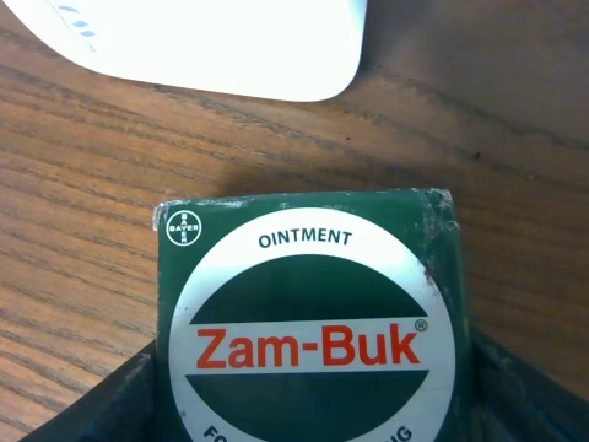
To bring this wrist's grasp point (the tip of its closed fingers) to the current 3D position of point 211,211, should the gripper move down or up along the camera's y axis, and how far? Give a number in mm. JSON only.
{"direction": "up", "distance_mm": 36}

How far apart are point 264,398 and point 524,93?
10.2 cm

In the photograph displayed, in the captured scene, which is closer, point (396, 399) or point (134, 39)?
point (396, 399)

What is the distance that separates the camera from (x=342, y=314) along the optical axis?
78 mm

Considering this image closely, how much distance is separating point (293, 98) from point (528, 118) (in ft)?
0.21

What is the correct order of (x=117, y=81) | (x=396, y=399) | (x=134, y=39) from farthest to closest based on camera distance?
(x=117, y=81) > (x=134, y=39) > (x=396, y=399)

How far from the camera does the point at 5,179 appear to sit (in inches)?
4.71

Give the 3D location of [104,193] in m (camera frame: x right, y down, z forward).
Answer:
(-0.055, -0.008, 0.116)

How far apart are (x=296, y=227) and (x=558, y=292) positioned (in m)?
0.07

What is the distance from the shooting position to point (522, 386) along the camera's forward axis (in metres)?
0.06

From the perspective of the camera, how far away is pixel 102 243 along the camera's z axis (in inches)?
4.45

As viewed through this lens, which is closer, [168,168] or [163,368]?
[163,368]

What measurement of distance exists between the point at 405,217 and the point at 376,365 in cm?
2.9

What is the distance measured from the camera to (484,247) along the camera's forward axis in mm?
101

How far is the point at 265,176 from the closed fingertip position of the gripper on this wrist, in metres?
0.05

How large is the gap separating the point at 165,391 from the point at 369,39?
104 millimetres

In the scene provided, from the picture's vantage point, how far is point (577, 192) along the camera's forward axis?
3.99 inches

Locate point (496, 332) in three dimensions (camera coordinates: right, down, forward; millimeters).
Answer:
(50, 28, 98)

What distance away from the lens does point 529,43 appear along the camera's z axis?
0.358ft

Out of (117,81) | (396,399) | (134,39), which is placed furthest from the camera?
(117,81)

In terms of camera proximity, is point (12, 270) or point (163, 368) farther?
point (12, 270)

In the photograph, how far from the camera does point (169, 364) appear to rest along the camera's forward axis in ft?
0.26

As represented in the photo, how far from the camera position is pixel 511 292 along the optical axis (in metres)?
0.10

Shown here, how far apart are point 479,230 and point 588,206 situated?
28 mm

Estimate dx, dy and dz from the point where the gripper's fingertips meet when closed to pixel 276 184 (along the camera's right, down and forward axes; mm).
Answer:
(-6, -44, 15)

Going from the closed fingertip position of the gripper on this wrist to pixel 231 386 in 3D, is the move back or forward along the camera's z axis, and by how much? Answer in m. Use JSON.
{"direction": "back", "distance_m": 0.018}

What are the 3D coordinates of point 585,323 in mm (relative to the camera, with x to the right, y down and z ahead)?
(72, 25, 96)
